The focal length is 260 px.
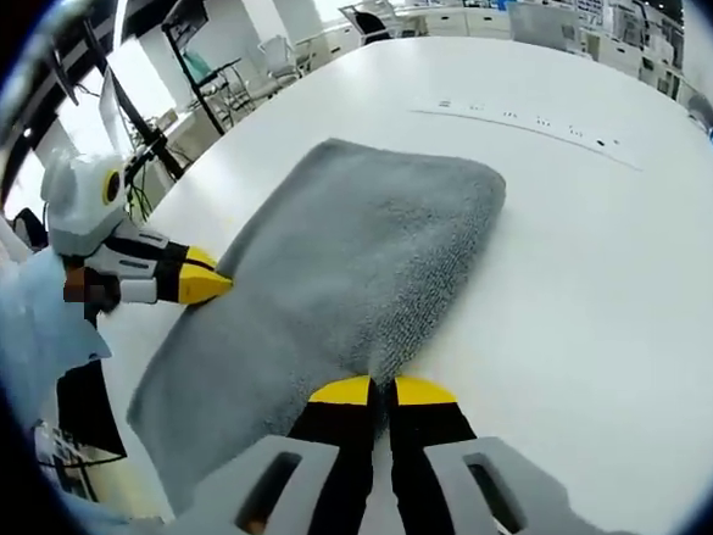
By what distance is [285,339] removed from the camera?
0.141 metres

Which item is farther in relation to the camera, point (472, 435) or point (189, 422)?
point (189, 422)

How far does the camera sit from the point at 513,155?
18.7 cm

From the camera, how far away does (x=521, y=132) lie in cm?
20.1

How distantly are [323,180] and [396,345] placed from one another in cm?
15.2

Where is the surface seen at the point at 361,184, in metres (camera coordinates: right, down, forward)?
(0.003, -0.062, 0.186)

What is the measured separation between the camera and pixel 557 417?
87mm

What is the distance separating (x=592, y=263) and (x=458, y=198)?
0.107 meters

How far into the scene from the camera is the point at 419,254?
0.133m

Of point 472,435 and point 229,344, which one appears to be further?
point 229,344

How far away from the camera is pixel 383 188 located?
0.572 feet

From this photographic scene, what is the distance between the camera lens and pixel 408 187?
0.166m

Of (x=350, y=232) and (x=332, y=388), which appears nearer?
(x=332, y=388)

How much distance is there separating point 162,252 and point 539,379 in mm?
286

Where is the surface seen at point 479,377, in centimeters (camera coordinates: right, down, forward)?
(6.4, 5.9, 11.6)

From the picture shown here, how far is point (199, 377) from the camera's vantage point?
0.147 metres

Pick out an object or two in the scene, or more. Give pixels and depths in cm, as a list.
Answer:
- towel [351,246]: 15.8 cm
- long thin white strip [540,131]: 19.4 cm

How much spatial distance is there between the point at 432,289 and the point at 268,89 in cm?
299.0
